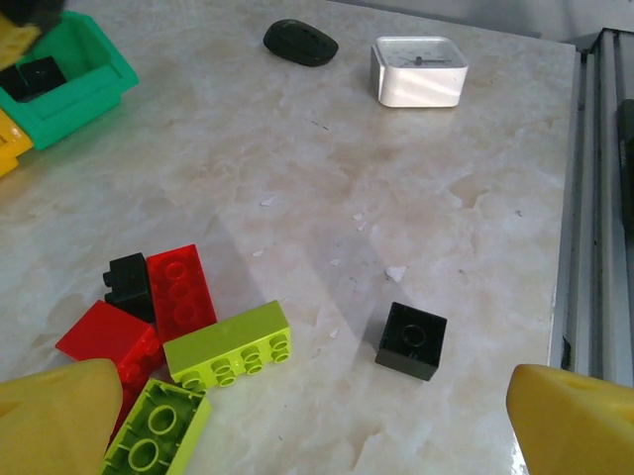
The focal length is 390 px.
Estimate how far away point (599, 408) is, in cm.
6.9
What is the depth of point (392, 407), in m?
0.21
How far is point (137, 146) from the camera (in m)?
0.36
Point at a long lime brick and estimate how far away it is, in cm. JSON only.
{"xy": [205, 358], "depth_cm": 19.4}
